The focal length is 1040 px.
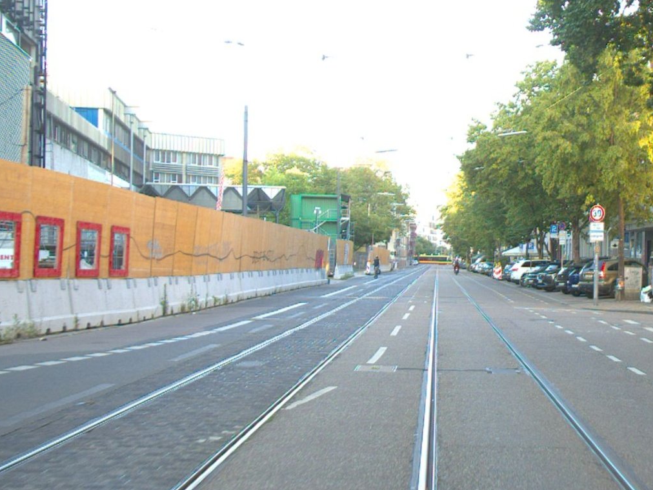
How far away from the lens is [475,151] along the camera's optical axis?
55386mm

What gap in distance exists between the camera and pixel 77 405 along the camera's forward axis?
34.8 feet

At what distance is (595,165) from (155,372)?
29728 millimetres

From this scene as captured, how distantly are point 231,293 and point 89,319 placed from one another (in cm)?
1456

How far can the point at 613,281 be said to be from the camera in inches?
1749

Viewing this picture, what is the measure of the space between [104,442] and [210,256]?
2580 centimetres

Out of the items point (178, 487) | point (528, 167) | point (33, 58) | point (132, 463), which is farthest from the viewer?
point (33, 58)

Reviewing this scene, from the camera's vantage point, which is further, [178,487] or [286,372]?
[286,372]

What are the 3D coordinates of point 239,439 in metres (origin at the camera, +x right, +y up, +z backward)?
(-0.70, -1.51, -8.58)

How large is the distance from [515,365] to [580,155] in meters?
26.0

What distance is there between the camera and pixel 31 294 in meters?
20.1

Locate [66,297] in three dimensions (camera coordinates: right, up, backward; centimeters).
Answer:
(-518, -100, -2165)

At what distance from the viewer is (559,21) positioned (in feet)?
54.8

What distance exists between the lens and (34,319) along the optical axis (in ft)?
65.0

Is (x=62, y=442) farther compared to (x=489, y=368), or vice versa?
(x=489, y=368)

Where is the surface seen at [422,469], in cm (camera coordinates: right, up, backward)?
(68, -152, -738)

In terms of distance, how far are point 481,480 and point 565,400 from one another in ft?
14.4

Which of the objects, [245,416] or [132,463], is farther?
[245,416]

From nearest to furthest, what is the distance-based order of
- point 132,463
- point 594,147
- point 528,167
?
point 132,463, point 594,147, point 528,167

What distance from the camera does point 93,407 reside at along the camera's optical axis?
1047cm

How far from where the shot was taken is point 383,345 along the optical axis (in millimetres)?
17740

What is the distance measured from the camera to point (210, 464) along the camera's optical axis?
7795 millimetres

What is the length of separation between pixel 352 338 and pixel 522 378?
646 centimetres
